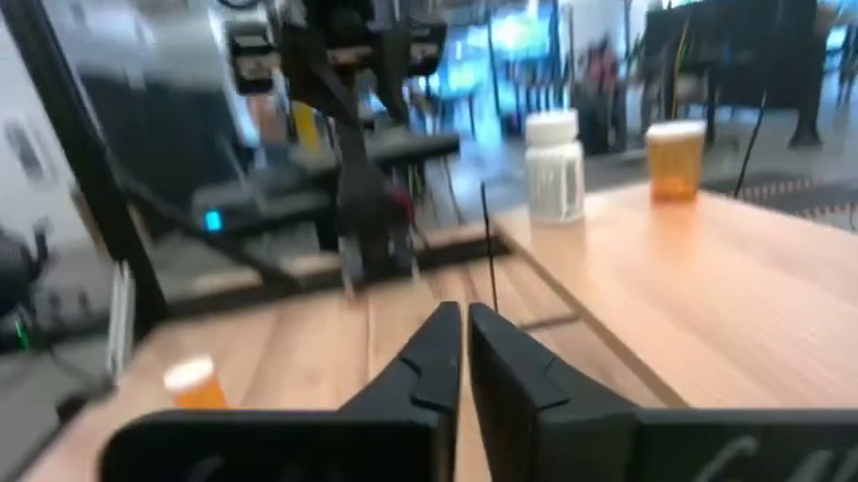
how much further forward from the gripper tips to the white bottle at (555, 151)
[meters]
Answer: About 0.279 meters, forward only.
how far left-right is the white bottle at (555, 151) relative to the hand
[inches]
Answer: Roughly 4.0 inches to the right.
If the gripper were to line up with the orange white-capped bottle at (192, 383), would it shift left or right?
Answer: Left, that's it.
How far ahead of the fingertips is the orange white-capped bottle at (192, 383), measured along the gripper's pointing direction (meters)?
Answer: Something like 0.231 meters.
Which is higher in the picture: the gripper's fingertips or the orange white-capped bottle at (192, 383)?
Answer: In the picture, the gripper's fingertips appear higher than the orange white-capped bottle at (192, 383).
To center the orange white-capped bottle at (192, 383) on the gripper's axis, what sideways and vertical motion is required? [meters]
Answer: You'd move 0.226 meters to the left and 0.206 meters down.
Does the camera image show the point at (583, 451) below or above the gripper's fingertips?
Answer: In the camera image, the point at (583, 451) is below the gripper's fingertips.
